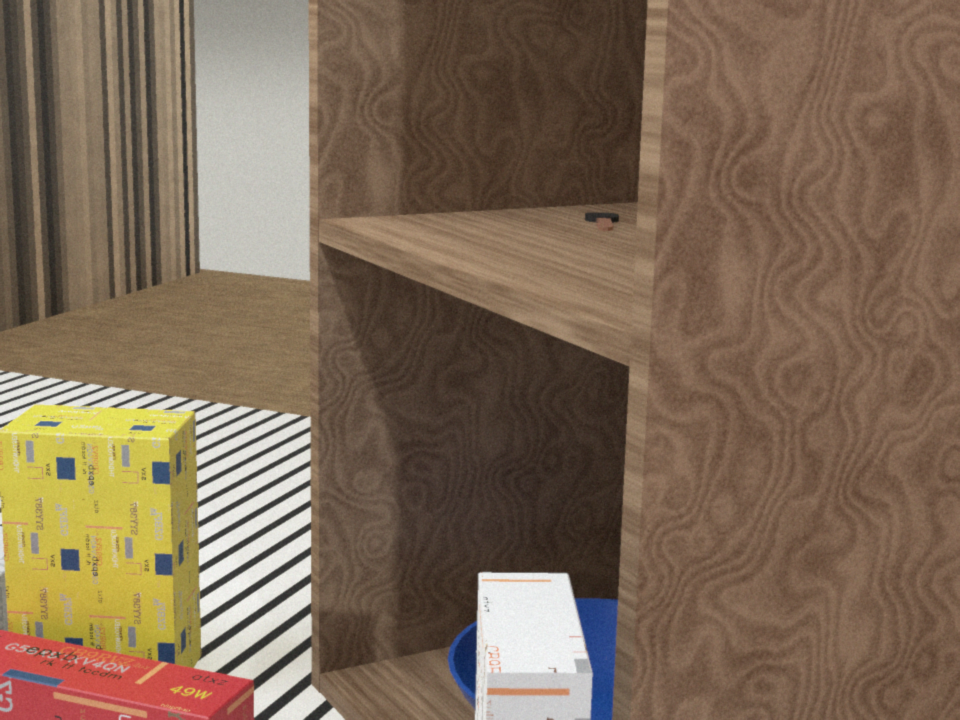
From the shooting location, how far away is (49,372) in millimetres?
4219

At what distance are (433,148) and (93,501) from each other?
27.6 cm

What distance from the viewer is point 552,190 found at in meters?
0.87

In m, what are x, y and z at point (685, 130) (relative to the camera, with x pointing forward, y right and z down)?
(0.520, 0.073, -0.081)

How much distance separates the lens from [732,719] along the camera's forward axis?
23.44 inches

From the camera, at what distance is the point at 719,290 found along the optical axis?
543 millimetres

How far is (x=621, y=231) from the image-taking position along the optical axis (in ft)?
2.58

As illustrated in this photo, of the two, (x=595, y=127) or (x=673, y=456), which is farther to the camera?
(x=595, y=127)

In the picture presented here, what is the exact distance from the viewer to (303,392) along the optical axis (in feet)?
13.36

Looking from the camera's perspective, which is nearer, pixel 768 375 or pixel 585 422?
pixel 768 375

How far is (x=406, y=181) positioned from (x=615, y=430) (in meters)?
0.22

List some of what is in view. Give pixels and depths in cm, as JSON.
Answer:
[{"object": "box", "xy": [103, 529], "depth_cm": 83.5}]

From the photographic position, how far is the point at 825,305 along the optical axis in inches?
22.42

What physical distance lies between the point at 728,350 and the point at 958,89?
5.59 inches

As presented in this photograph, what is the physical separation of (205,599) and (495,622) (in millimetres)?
503

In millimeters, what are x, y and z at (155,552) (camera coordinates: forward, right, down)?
(836, -184, 109)

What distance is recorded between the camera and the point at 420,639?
0.90m

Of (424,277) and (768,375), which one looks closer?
(768,375)
